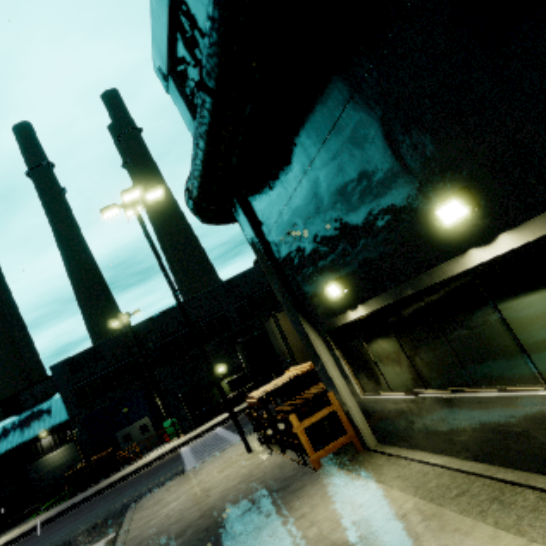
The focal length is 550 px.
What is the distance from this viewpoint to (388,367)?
414 inches

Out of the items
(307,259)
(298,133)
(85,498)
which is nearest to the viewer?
(298,133)

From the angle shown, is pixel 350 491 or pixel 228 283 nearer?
pixel 350 491

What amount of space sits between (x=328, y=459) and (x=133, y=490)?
18.9 meters

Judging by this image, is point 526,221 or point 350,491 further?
point 350,491

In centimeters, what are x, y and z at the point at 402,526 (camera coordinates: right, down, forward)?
(160, 311, 785)

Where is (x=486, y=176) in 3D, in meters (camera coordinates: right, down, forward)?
(2.08, -0.99, 5.49)

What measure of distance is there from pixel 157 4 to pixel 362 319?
321 inches

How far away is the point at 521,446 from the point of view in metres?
7.48

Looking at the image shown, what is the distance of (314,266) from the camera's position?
11113 mm

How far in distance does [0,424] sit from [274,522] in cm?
5332

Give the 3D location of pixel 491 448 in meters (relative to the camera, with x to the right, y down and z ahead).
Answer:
(2.90, 2.25, 8.20)

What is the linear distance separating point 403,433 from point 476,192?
6.41 m

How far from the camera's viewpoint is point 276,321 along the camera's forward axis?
1012 inches

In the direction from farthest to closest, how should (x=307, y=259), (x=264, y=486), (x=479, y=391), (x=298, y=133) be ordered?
(x=264, y=486) → (x=307, y=259) → (x=298, y=133) → (x=479, y=391)

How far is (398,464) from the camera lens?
10.9 m

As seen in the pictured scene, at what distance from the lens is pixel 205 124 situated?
8.84 m

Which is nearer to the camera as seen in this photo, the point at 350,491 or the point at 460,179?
the point at 460,179

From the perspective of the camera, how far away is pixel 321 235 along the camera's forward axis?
10.0 m

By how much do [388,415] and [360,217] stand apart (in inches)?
183

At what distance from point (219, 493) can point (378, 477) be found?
6.54 metres

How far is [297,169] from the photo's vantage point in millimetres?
9589

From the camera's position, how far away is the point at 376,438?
12.6m
